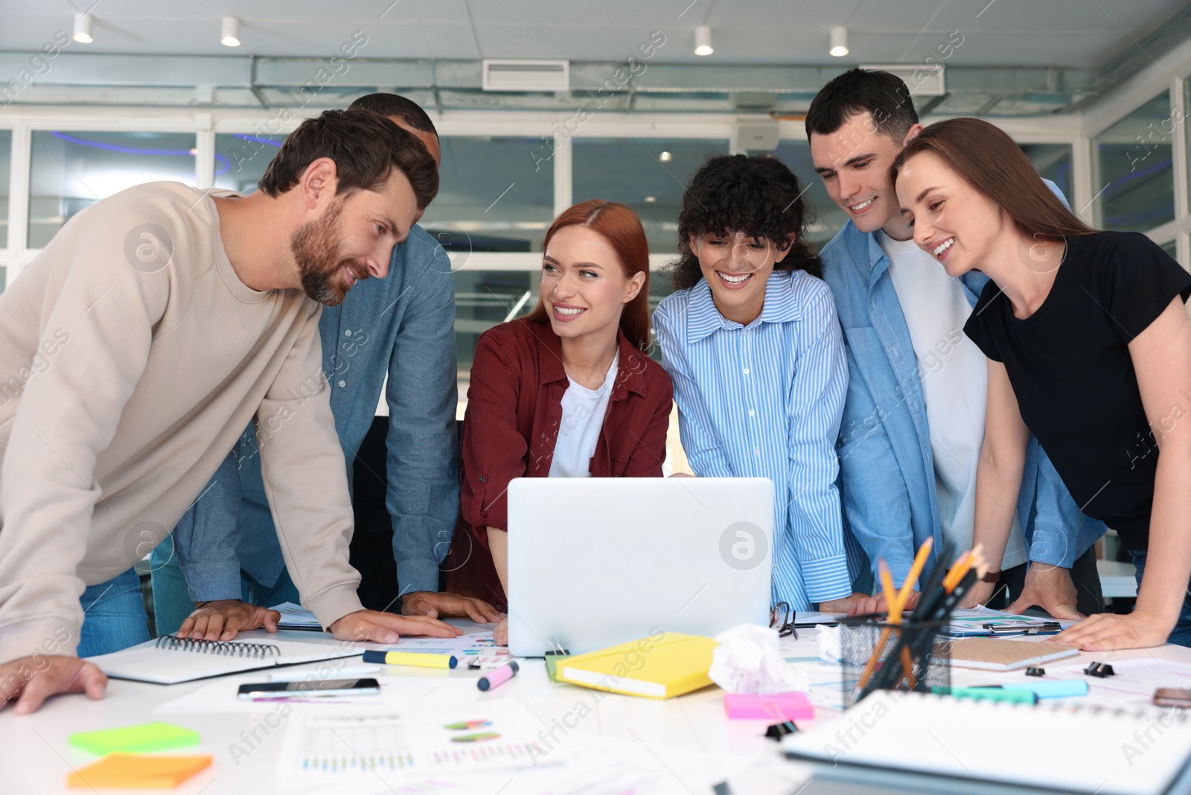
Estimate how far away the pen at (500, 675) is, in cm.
116.6
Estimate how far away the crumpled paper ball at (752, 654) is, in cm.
104.8
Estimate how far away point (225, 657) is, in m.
1.309
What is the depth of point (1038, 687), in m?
1.045
